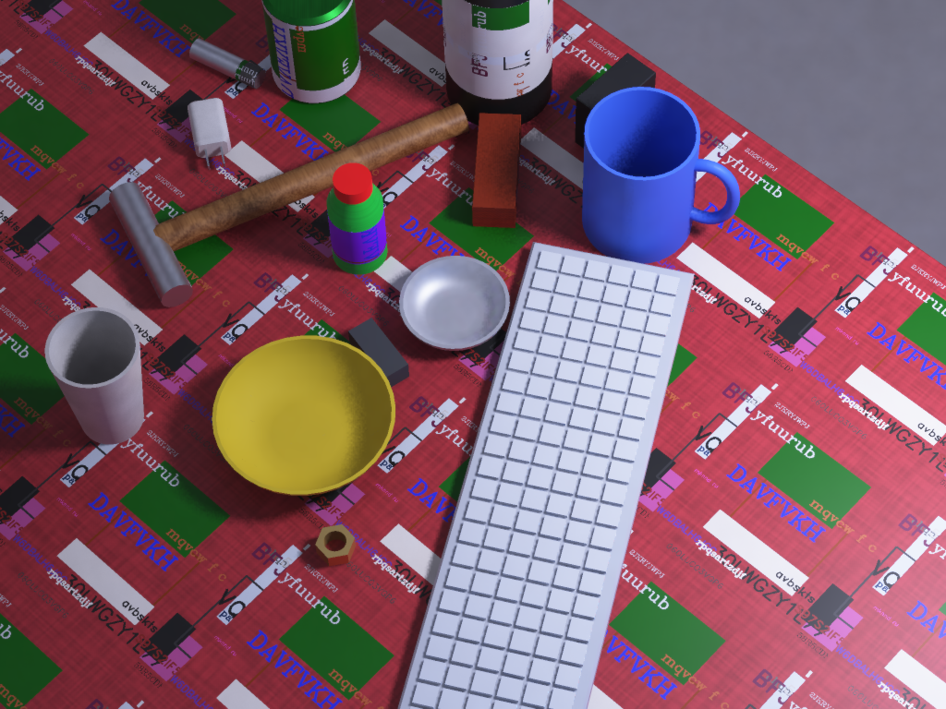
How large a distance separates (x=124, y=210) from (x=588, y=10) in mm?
1285

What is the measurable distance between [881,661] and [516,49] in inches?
21.88

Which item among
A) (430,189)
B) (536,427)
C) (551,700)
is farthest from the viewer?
(430,189)

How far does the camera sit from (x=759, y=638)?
1817 mm

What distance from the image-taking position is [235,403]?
1.91m

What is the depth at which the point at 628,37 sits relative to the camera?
10.312 ft

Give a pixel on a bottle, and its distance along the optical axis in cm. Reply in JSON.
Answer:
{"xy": [357, 221], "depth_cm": 192.7}

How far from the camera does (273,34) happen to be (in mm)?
2015

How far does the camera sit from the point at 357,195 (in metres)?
1.91

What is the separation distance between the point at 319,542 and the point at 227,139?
37.4 centimetres

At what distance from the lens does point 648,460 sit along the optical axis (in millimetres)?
1896

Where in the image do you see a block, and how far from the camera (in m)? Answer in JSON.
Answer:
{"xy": [496, 170], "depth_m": 2.004}

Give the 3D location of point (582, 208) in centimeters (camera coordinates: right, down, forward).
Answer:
(8.7, -11.7, 199.6)

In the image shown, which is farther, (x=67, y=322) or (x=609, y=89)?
(x=609, y=89)

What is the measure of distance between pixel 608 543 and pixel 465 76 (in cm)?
41.6

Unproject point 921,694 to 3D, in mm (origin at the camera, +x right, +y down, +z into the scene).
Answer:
(320, 243, 1792)

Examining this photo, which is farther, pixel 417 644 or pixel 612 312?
pixel 612 312

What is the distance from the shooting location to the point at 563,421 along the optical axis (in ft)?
6.22

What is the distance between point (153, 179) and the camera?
2.04 meters
